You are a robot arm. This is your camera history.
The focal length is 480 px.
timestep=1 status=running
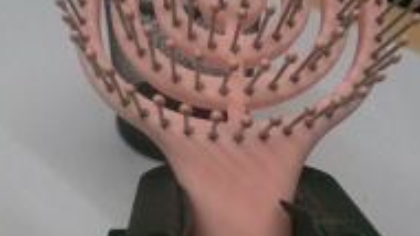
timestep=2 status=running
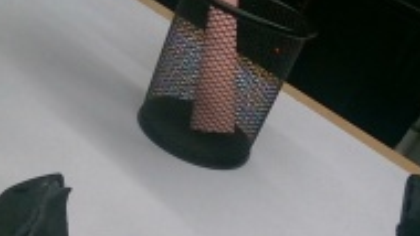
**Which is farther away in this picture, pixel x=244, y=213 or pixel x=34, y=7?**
pixel x=34, y=7

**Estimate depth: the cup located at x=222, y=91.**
11.4 inches

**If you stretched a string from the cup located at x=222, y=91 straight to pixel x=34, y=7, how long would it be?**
9.4 inches

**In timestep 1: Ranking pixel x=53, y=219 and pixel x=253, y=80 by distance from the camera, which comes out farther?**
pixel x=53, y=219

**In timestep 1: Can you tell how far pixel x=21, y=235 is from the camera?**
9.2 inches

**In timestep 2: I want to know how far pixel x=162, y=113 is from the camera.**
12.0 inches

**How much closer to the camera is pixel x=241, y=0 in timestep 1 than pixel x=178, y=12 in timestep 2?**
8.2 inches

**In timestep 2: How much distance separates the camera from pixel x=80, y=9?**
19.0 inches

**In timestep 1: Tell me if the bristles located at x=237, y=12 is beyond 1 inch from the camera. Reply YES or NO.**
YES

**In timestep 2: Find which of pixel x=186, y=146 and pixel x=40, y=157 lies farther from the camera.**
pixel x=186, y=146

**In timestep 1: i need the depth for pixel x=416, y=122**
12.5 inches

